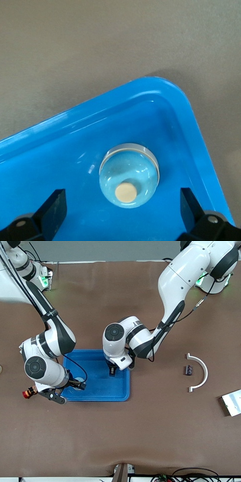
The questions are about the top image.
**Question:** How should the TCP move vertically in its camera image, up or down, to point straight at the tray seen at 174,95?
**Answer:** up

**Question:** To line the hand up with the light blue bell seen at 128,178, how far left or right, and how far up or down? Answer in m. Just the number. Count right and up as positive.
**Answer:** [0.005, 0.006]

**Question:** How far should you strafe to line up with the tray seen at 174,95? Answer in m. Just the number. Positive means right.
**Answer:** 0.044

